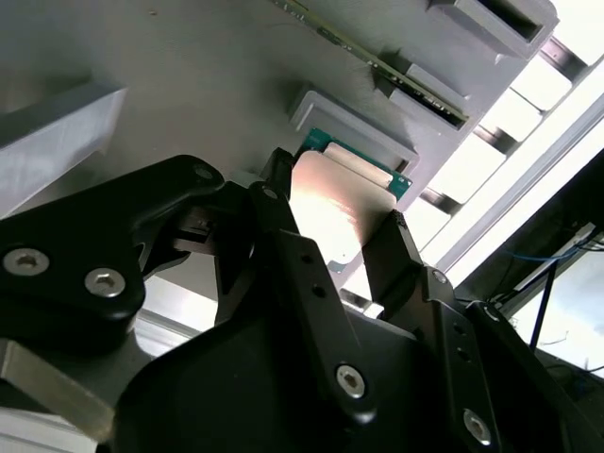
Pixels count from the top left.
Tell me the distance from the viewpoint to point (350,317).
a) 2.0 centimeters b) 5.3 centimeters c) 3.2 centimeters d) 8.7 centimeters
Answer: d
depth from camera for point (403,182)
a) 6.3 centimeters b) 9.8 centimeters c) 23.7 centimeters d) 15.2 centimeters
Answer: d
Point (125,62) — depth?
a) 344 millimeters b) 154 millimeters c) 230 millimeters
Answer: b
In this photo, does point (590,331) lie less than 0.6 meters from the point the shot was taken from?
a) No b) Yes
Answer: a
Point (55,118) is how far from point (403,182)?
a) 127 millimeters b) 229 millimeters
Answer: a
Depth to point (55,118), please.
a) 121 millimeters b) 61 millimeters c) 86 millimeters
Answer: a
